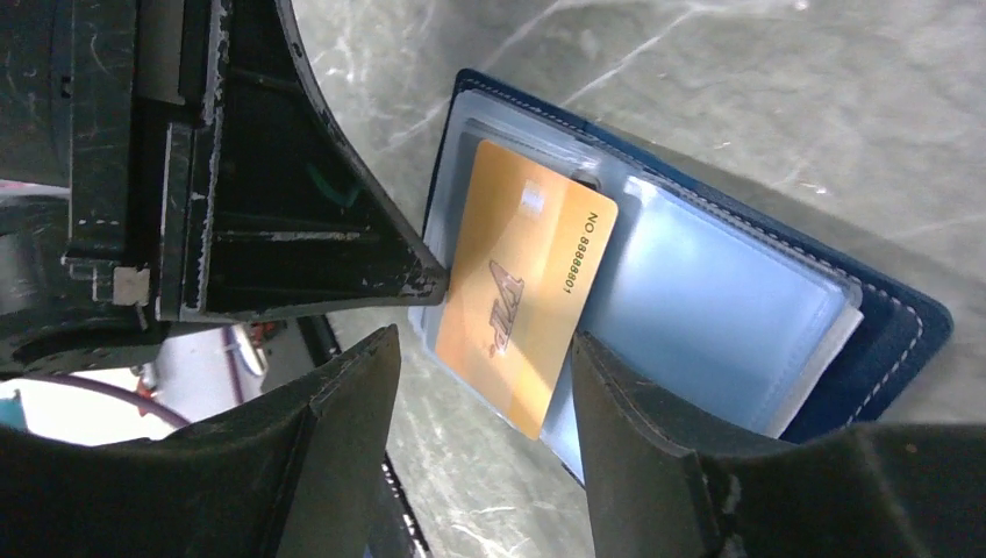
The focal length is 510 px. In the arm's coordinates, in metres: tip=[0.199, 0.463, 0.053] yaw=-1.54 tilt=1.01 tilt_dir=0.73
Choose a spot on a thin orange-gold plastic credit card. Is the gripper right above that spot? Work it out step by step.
Thin orange-gold plastic credit card: pixel (523, 292)
Going straight down, the gripper lands at: (522, 329)
Offset right in the image ≈ 0.000 m
Offset up in the image ≈ 0.012 m
Image right, in the arm's axes = (cos(yaw), sin(yaw)) = (cos(-1.54), sin(-1.54)) = (0.031, -1.000)
Image up, in the arm's axes = (-sin(yaw), cos(yaw)) = (1.000, 0.031)
Move = offset right · image right + offset up · image up = 0.000 · (0.031, -1.000) + 0.012 · (1.000, 0.031) = (0.012, 0.000) m
New position = tip + move = (0.199, 0.463) + (0.012, 0.000) = (0.211, 0.463) m
Distance to move = √(0.012² + 0.000²) = 0.012 m
Lined up (within 0.02 m)? 0.012 < 0.02, so yes
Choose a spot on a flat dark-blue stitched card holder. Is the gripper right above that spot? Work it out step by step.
Flat dark-blue stitched card holder: pixel (888, 320)
Going straight down, the gripper lands at: (522, 329)
Offset right in the image ≈ 0.091 m
Offset up in the image ≈ 0.015 m
Image right, in the arm's axes = (cos(yaw), sin(yaw)) = (cos(-1.54), sin(-1.54)) = (0.031, -1.000)
Image up, in the arm's axes = (-sin(yaw), cos(yaw)) = (1.000, 0.031)
Move = offset right · image right + offset up · image up = 0.091 · (0.031, -1.000) + 0.015 · (1.000, 0.031) = (0.018, -0.091) m
New position = tip + move = (0.199, 0.463) + (0.018, -0.091) = (0.217, 0.372) m
Distance to move = √(0.018² + (-0.091)²) = 0.093 m
Lined up (within 0.02 m)? 0.093 ≥ 0.02, so no
